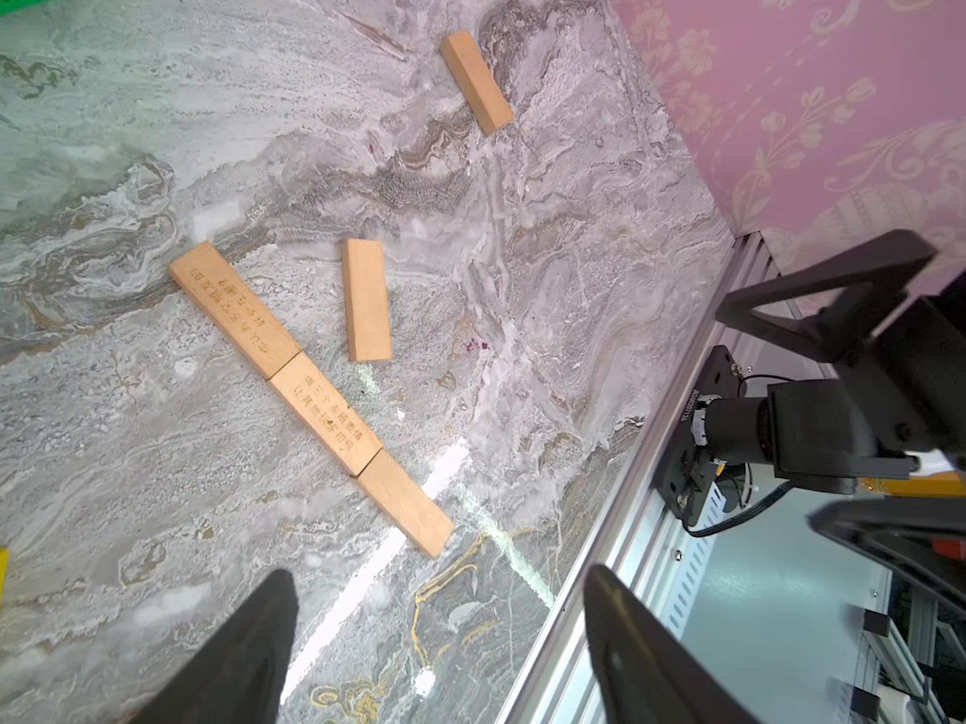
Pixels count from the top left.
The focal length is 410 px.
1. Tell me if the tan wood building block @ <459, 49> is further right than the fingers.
yes
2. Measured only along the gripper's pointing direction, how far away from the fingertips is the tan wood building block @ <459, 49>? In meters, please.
0.332 m
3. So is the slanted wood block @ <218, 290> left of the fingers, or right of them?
left
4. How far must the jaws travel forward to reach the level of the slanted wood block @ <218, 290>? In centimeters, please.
15.1 cm
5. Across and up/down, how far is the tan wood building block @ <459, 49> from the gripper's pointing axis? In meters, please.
0.016 m to the right, then 0.147 m up
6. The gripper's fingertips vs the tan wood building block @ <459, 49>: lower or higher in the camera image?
lower
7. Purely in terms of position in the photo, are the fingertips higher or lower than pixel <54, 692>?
higher
